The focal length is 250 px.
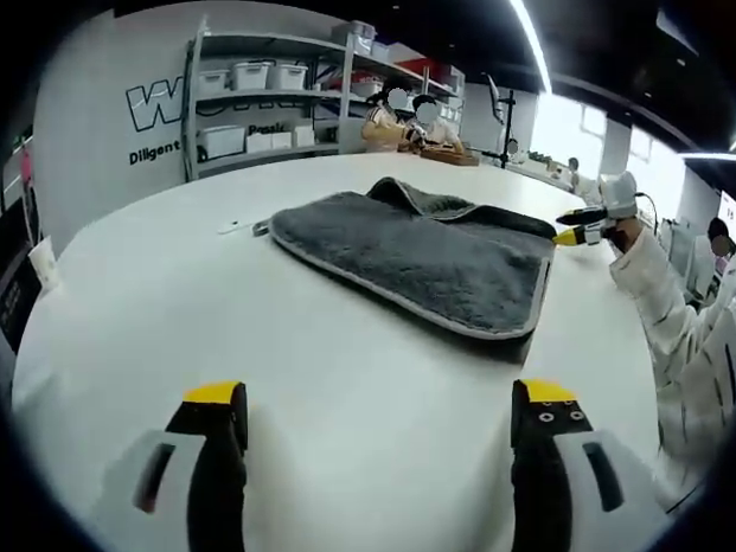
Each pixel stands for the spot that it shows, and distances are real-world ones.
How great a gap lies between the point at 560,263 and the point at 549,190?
3.942 ft

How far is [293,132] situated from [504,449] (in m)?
2.766

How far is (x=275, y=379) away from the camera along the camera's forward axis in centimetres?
14.3

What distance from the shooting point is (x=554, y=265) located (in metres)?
0.302

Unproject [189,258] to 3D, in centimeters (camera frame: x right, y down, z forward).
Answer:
(-22.8, -2.1, 25.9)

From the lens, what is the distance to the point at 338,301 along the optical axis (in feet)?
0.702

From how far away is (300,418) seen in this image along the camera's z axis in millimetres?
123

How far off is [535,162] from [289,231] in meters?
3.737

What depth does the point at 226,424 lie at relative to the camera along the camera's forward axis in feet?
0.231

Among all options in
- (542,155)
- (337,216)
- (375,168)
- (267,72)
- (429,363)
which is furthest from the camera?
(542,155)

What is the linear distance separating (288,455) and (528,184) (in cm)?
147.5

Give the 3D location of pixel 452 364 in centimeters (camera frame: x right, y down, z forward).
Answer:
(5.9, 6.2, 16.2)

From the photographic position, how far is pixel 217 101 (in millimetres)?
1466

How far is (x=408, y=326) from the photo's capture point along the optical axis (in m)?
0.194

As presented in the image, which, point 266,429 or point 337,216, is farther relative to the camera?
point 337,216

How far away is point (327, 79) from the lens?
2378 millimetres

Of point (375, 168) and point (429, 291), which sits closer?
point (429, 291)

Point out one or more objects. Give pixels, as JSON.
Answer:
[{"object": "white table", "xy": [147, 310]}, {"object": "striped sleeve", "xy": [685, 346]}]
